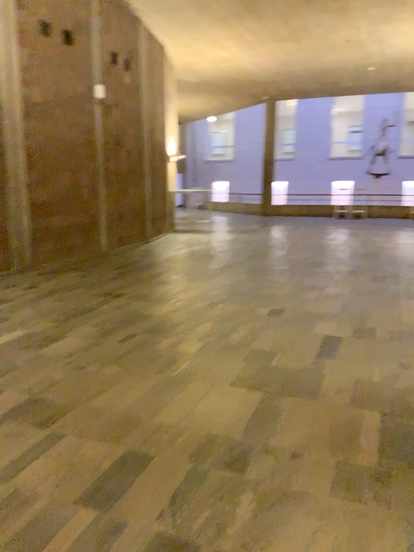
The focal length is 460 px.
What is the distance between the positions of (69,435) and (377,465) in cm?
159

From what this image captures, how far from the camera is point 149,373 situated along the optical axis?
3.29 meters

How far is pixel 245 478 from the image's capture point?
2.13 m

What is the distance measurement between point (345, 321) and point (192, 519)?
3.05 metres

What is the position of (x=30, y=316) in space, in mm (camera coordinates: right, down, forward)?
(-1754, 469, 4574)

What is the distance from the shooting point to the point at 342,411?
2.75 metres

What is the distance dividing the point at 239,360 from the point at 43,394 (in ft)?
4.72

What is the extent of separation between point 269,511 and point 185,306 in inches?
123

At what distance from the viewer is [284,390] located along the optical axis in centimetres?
304

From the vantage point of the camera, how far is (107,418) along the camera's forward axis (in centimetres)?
265

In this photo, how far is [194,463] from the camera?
2252mm

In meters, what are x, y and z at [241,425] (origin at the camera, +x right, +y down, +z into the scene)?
(0.20, 0.88, 2.61)

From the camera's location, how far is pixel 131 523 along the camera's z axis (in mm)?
1854

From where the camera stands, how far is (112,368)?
3.36 m

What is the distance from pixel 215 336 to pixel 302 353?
0.80 meters

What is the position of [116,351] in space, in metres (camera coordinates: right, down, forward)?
(-0.72, 0.66, 3.69)

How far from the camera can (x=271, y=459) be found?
228 centimetres

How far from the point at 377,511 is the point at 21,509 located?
150cm
